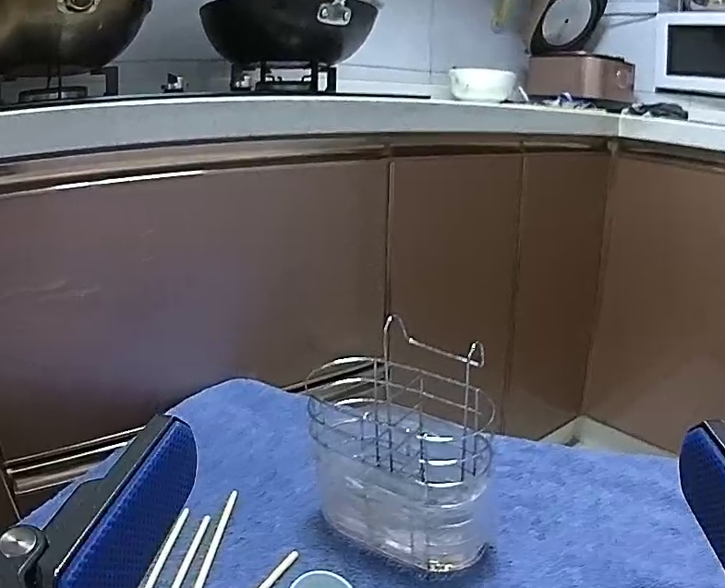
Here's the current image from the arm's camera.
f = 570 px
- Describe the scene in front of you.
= You are in a kitchen, facing a blue cloth-covered surface that holds a wire basket with a clear lower part and several thin, pale sticks. Behind it are brown cabinets under a light countertop, with two pans on a stove and a few kitchen items further right. The blue-padded jaws of your gripper show at the left and right edges.
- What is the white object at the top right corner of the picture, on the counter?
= It looks like a white microwave with a dark window.
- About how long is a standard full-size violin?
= A full-size violin is about 60 centimetres long.
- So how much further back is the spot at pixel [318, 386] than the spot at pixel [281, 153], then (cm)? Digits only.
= 13.1
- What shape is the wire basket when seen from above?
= Oval, like a rounded oblong.
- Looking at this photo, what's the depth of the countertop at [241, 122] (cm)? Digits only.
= 61.6
